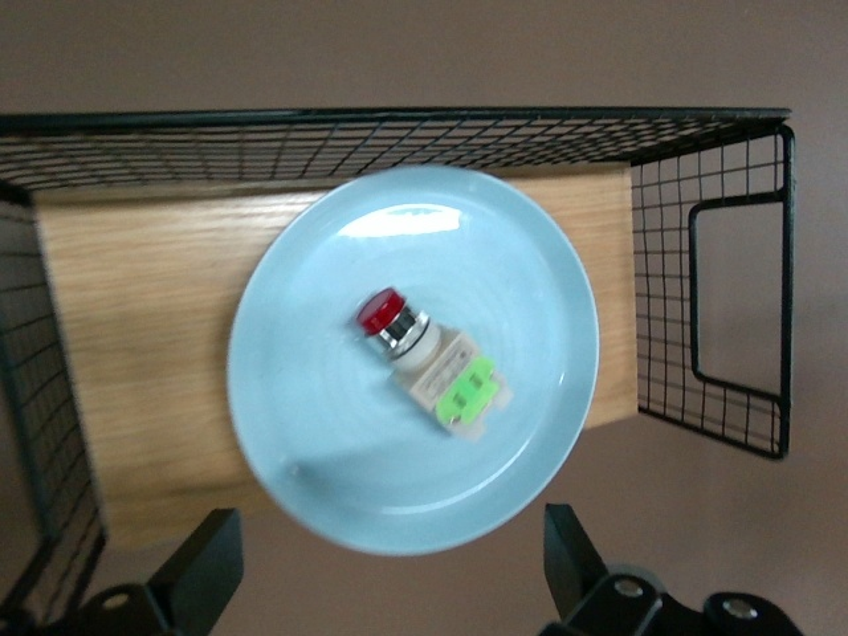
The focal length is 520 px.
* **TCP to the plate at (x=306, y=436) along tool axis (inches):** 3.0
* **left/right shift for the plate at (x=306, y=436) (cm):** left by 4.6
